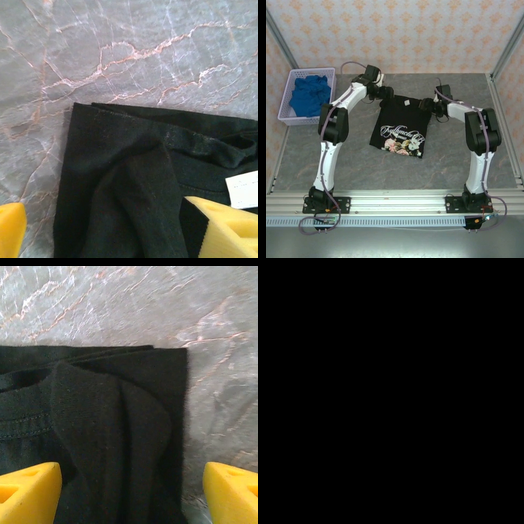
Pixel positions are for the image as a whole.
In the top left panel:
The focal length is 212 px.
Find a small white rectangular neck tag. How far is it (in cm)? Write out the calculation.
Position in the image: (248, 189)
Edges: (244, 173), (251, 207)
Apparent size = √((251 − 244)² + (207 − 173)²) = 35 px
Physical size ≈ 2.6 cm
Depth = focal length × physical size / apparent size = 212 × 2.6 / 35 = 15.7 cm
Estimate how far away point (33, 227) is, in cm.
13.0
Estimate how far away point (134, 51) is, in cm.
16.2
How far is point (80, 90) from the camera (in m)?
0.145
